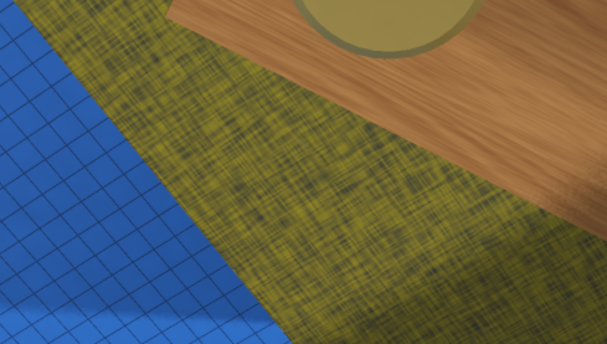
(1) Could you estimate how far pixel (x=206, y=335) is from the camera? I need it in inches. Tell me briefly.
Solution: Approximately 49.9 inches.
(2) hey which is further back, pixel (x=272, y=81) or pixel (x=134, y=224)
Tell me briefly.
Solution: That would be pixel (x=134, y=224).
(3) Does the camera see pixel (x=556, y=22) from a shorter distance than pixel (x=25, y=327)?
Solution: Yes
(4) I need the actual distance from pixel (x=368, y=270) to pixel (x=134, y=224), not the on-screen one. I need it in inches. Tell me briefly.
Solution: It comes to 28.5 inches.
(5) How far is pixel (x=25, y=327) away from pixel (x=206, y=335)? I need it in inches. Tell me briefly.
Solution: About 8.5 inches, straight-line.
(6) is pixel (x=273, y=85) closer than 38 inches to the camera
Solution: Yes
